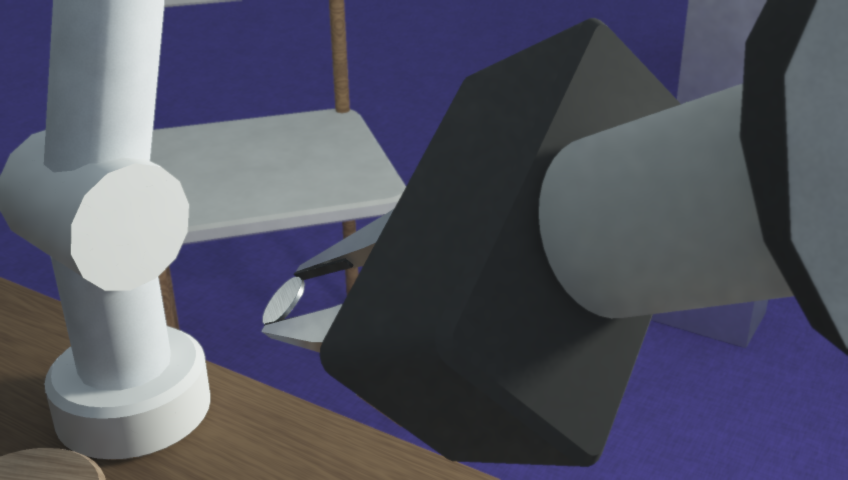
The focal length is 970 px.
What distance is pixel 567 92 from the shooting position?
0.26m

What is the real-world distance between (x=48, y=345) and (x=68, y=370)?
0.09 m

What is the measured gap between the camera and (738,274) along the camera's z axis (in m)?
0.20

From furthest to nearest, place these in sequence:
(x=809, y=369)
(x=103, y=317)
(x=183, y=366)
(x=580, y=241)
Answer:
(x=809, y=369) → (x=183, y=366) → (x=103, y=317) → (x=580, y=241)

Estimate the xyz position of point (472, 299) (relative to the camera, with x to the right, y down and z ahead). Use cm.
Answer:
(1.1, 1.4, 22.8)

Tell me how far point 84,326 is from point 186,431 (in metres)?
0.08

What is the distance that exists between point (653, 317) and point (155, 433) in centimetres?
166.2

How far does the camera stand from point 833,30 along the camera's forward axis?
12.7 centimetres

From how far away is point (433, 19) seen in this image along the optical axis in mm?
4016

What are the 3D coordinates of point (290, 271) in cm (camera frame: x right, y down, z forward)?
(-30.9, 7.3, 225.4)

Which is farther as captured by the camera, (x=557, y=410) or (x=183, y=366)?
(x=183, y=366)

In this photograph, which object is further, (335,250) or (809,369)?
(809,369)

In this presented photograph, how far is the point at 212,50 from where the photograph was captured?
3694mm

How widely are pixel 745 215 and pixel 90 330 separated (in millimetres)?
380

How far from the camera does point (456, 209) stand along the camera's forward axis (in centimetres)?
25.5

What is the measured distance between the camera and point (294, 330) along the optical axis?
1.184 ft

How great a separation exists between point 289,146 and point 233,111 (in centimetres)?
147.5

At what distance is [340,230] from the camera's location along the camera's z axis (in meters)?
2.43

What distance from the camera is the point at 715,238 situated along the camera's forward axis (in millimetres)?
201

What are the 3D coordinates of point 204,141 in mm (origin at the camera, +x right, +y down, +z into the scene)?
(-396, -178, 1760)

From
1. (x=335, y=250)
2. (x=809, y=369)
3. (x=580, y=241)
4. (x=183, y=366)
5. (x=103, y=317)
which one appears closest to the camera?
(x=580, y=241)

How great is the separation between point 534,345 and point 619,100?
77 mm
